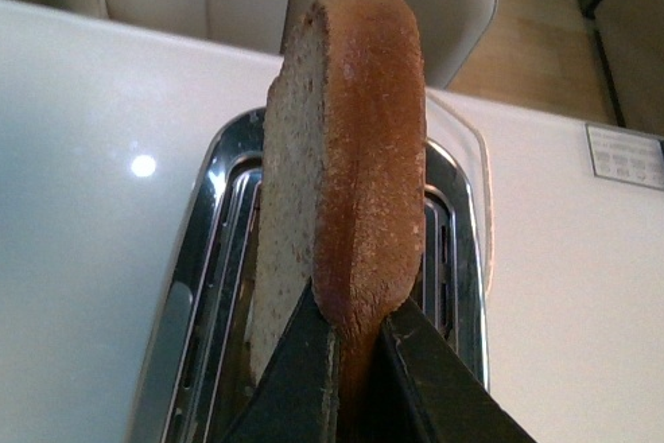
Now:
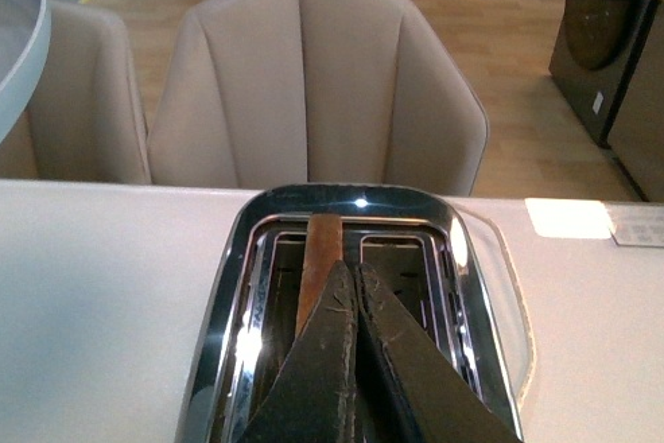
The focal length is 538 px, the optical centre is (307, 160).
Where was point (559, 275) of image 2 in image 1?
[531, 199]
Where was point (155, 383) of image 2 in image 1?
[101, 263]
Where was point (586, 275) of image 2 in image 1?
[557, 203]
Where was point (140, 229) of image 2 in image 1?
[91, 75]
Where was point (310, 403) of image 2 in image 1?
on the gripper
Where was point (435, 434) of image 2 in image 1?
on the gripper
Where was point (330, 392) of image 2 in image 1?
on the gripper
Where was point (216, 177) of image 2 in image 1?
[182, 12]
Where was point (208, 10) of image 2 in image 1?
out of view
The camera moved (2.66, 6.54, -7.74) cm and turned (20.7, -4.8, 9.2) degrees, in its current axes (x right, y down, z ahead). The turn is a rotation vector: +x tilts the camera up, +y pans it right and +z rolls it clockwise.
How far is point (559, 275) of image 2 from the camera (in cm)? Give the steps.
Same point in image 1: (531, 199)
Lens distortion: small
Without the rotation = (531, 199) rotated by (-20.7, 4.8, -9.2) degrees = (629, 367)
Parallax in y = 367 − 275 = 92 px
Pixels from centre = 367 − 160 = 207 px
Depth = (focal length × move down − pixels from centre × move ahead) / parallax = (538 × 6.54 − 207 × (-7.74)) / 92 = (3518.52 − (-1602.18)) / 92 = 5120.7 / 92 = 55.7 cm
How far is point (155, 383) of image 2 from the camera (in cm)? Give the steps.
Same point in image 1: (101, 263)
Lens distortion: small
Without the rotation = (101, 263) rotated by (-20.7, 4.8, -9.2) degrees = (161, 517)
Parallax in y = 517 − 383 = 134 px
Pixels from centre = 517 − 160 = 357 px
Depth = (focal length × move down − pixels from centre × move ahead) / parallax = (538 × 6.54 − 357 × (-7.74)) / 134 = (3518.52 − (-2763.18)) / 134 = 6281.7 / 134 = 46.9 cm
